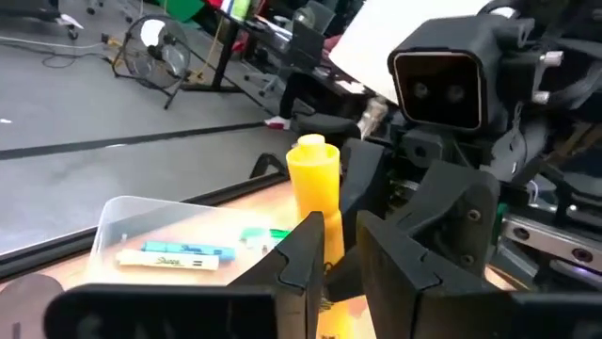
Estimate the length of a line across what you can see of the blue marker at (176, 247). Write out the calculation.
Actual size ≈ 11.8 cm
Endpoints: (144, 244), (234, 255)
Apparent size = √((234 - 144)² + (255 - 244)²) = 91 px
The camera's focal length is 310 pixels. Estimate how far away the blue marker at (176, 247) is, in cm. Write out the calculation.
Depth = focal length × actual size / apparent size = 310 × 11.8 / 91 = 40.2 cm
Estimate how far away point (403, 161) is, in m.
0.18
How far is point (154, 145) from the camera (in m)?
2.04
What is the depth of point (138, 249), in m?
0.39
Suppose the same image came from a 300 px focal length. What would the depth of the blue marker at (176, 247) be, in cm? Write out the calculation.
Depth = focal length × actual size / apparent size = 300 × 11.8 / 91 = 38.9 cm
